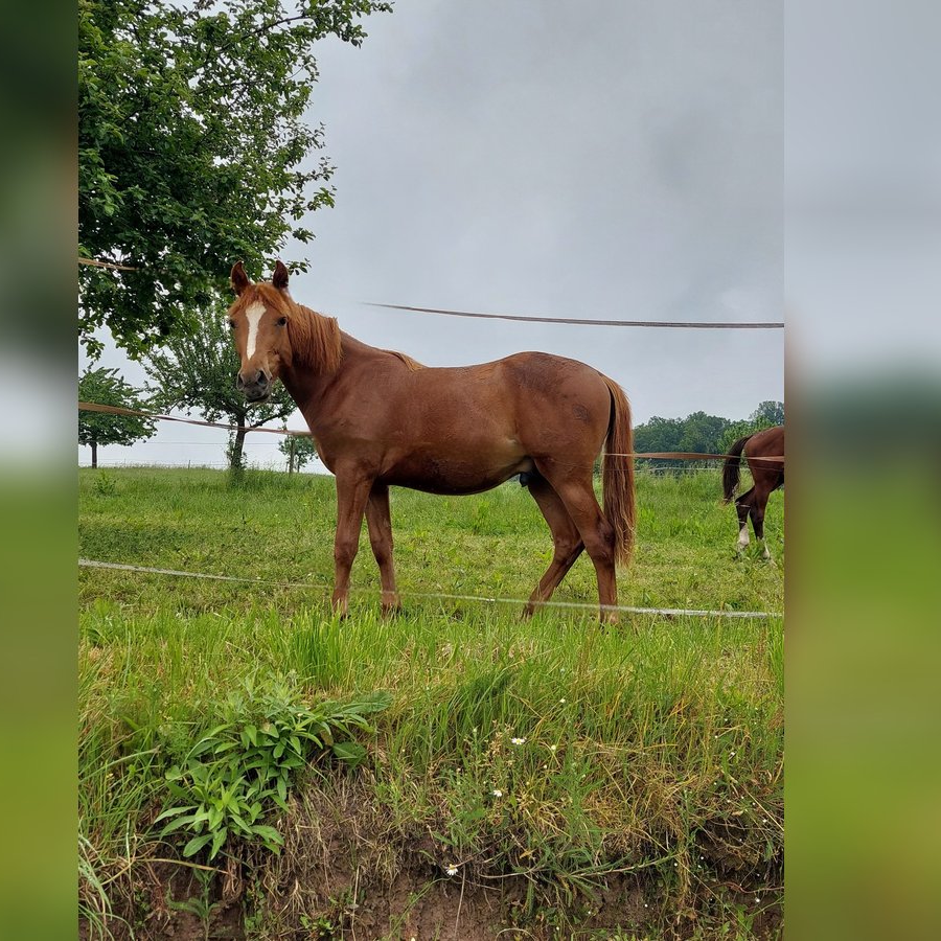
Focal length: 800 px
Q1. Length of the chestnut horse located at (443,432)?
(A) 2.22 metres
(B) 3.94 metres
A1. (A)

